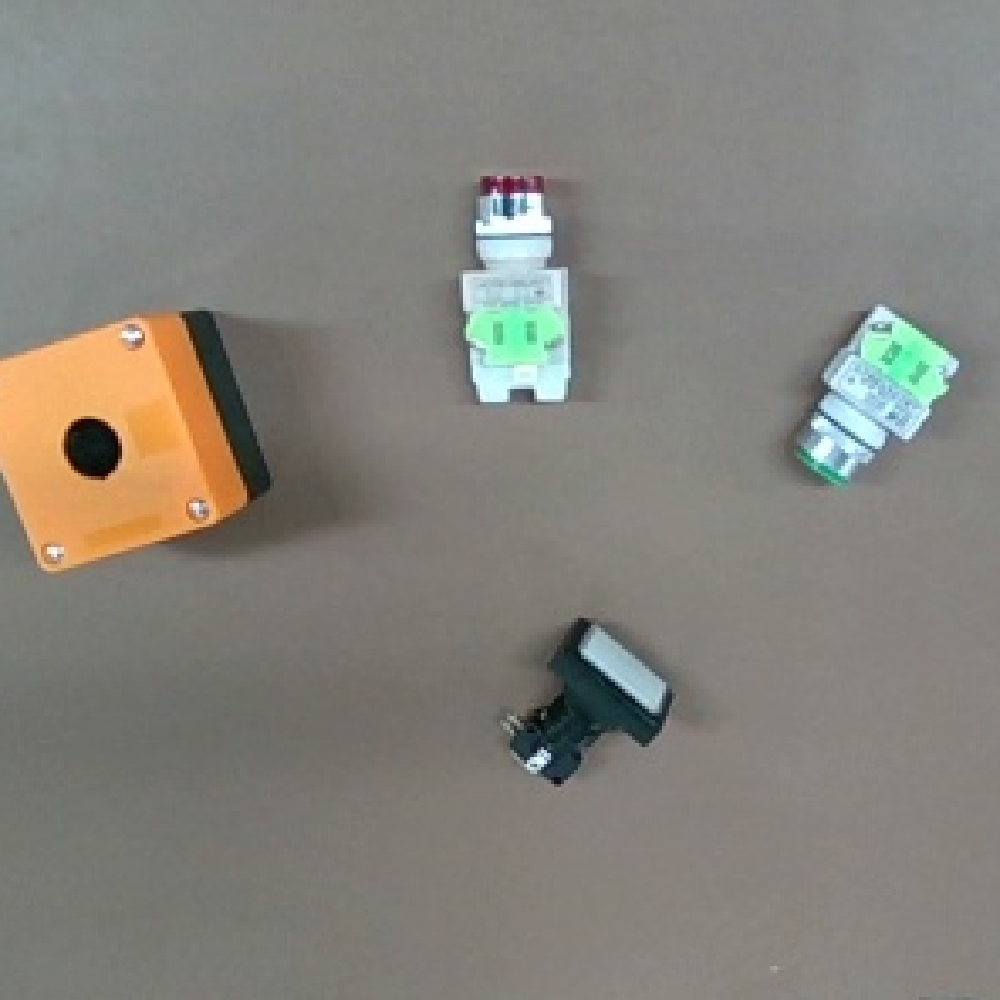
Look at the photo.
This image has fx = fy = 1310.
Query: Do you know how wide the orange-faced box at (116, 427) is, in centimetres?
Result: The estimated width of the orange-faced box at (116, 427) is 8.9 cm.
